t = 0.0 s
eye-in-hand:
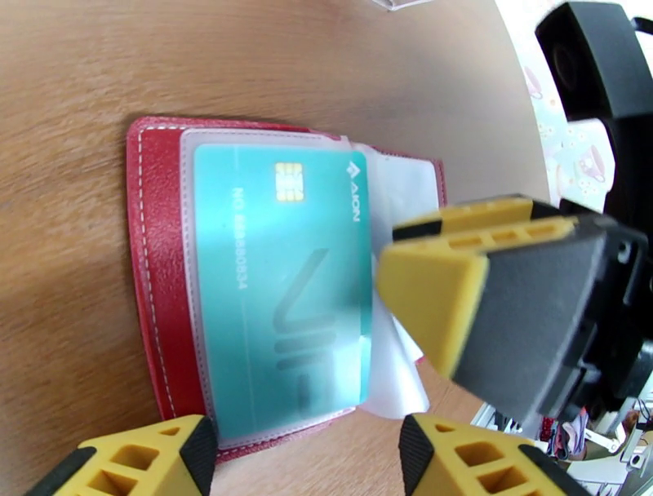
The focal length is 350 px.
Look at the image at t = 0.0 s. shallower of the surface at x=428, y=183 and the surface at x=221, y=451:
surface at x=221, y=451
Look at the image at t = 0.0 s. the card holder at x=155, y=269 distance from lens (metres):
0.081
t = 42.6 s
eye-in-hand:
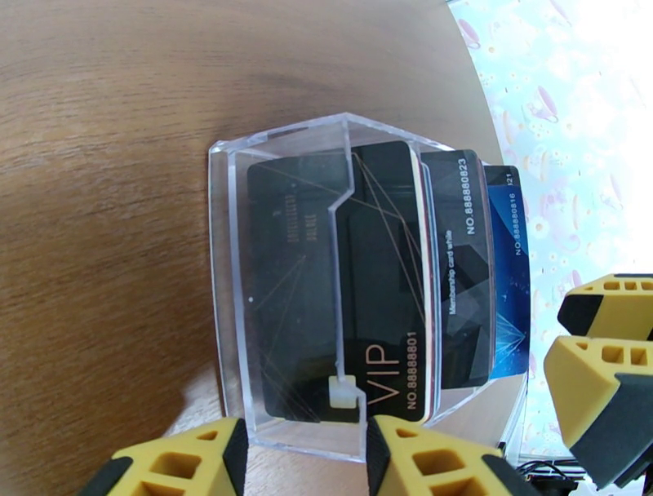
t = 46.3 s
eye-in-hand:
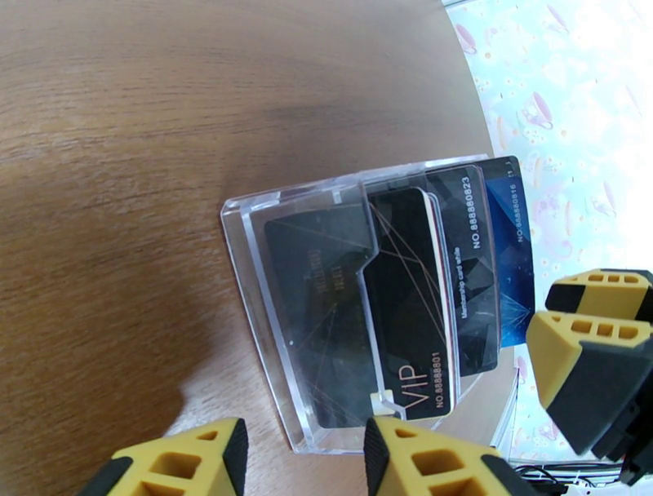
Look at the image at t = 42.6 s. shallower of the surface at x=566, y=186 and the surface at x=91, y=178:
surface at x=91, y=178
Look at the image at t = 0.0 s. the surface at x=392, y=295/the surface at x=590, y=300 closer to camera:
surface at x=590, y=300
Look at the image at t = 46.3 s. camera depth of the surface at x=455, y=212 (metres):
0.107
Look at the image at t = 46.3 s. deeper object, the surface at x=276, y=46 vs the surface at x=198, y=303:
surface at x=276, y=46
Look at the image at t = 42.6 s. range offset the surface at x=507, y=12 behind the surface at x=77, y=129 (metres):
0.319
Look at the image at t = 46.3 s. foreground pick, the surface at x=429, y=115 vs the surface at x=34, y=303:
surface at x=34, y=303
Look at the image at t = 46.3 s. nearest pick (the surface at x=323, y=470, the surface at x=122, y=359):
surface at x=122, y=359
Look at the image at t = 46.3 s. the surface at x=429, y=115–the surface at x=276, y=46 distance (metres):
0.171
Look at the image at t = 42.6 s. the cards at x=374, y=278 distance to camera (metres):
0.094
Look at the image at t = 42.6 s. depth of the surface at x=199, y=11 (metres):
0.107
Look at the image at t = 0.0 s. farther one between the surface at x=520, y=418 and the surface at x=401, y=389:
surface at x=401, y=389
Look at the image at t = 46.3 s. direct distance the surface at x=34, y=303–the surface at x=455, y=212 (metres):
0.130
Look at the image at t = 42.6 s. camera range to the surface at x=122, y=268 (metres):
0.088
